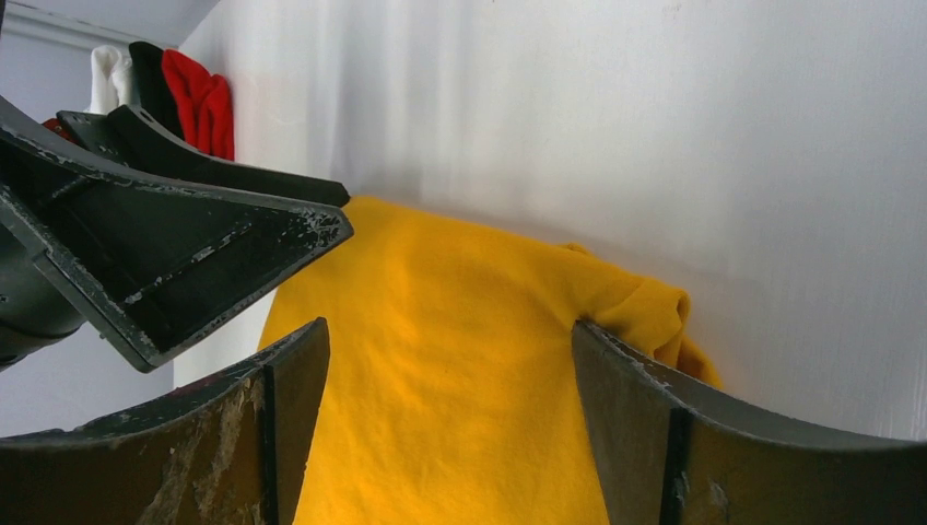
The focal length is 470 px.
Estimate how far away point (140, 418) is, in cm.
7.4
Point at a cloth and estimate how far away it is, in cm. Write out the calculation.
Pixel: (201, 92)
Opposite edges: (179, 111), (230, 95)
Size in pixels = √((230 − 179)² + (111 − 95)²) = 53 px
Actual size ≈ 4.6 cm
Distance from the camera = focal length × actual size ÷ size in pixels = 470 × 4.6 ÷ 53 = 40.8 cm
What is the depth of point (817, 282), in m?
0.11
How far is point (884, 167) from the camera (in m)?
0.10
